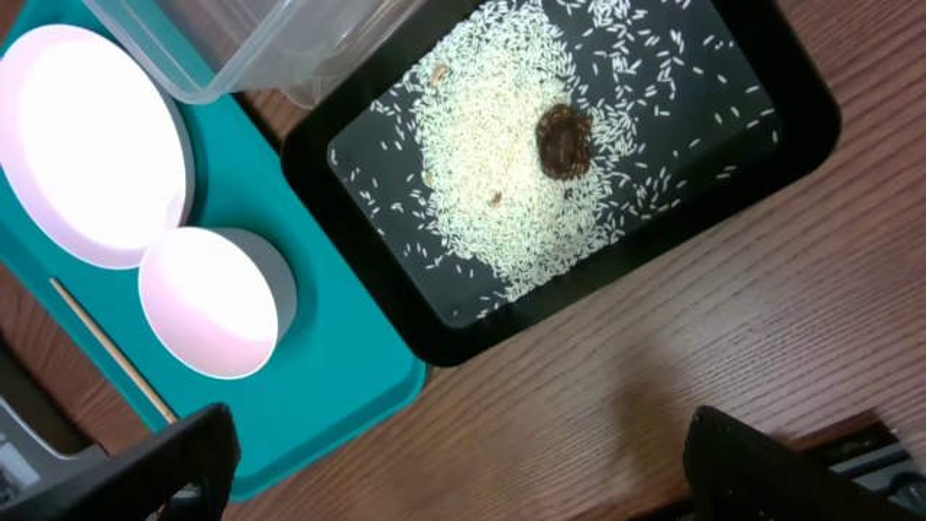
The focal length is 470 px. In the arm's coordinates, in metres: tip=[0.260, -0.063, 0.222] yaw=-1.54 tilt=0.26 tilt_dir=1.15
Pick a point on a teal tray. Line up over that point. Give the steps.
Teal tray: at (342, 375)
Going straight down, the gripper lands at: (542, 206)
Error right in the image ≈ -0.157 m
Error up in the image ≈ -0.152 m
Image right, in the arm's axes = (cos(yaw), sin(yaw)) = (cos(-1.54), sin(-1.54)) = (0.031, -1.000)
Image up, in the arm's axes = (-sin(yaw), cos(yaw)) = (1.000, 0.031)
Move = error right * image right + error up * image up = -0.157 * (0.031, -1.000) + (-0.152) * (1.000, 0.031) = (-0.157, 0.152) m
New position = tip + move = (0.260, -0.063) + (-0.157, 0.152) = (0.103, 0.089) m
Length of the move = sqrt((-0.157)^2 + 0.152^2) = 0.219 m
Already lined up (within 0.02 m)? 0.219 >= 0.02, so no
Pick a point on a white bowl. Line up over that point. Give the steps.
White bowl: at (217, 284)
Going straight down, the gripper lands at: (542, 206)
Error right in the image ≈ -0.259 m
Error up in the image ≈ -0.078 m
Image right, in the arm's axes = (cos(yaw), sin(yaw)) = (cos(-1.54), sin(-1.54)) = (0.031, -1.000)
Image up, in the arm's axes = (-sin(yaw), cos(yaw)) = (1.000, 0.031)
Move = error right * image right + error up * image up = -0.259 * (0.031, -1.000) + (-0.078) * (1.000, 0.031) = (-0.086, 0.257) m
New position = tip + move = (0.260, -0.063) + (-0.086, 0.257) = (0.174, 0.194) m
Length of the move = sqrt((-0.086)^2 + 0.257^2) = 0.271 m
Already lined up (within 0.02 m)? 0.271 >= 0.02, so no
